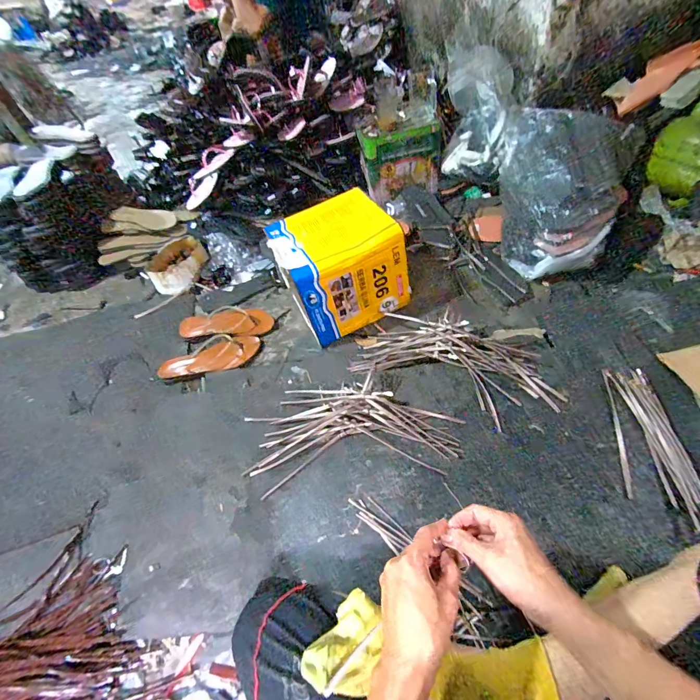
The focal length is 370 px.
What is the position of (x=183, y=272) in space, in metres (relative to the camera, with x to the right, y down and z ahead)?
(-0.496, -0.231, 1.101)

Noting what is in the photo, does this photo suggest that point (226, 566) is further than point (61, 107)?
No

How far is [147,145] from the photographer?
4.685ft

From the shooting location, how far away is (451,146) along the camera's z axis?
120.9cm

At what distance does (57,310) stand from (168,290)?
1.350 ft

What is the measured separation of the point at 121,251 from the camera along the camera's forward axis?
1.212 meters

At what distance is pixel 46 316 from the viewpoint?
1.152 metres

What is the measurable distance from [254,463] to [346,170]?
1021mm

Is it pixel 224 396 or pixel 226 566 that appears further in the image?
pixel 224 396

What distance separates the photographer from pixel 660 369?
2.284 feet

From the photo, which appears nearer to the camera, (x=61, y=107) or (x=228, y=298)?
(x=228, y=298)

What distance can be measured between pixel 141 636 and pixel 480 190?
135.9cm

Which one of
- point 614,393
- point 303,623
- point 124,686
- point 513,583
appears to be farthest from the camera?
point 614,393

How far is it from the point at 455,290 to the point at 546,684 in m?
0.799

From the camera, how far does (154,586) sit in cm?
60.5

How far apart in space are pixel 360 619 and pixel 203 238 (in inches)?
42.39

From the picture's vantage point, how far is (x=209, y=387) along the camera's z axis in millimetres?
863

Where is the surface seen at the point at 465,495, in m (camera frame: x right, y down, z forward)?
(0.195, 0.245, 0.621)

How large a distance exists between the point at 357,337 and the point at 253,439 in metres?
0.349

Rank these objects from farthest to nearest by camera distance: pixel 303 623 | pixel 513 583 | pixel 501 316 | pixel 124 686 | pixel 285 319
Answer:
pixel 285 319
pixel 501 316
pixel 124 686
pixel 303 623
pixel 513 583

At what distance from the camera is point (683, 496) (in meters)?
0.562

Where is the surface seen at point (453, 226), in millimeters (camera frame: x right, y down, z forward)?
(305, -365, 1089)

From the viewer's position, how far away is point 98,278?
3.957 ft
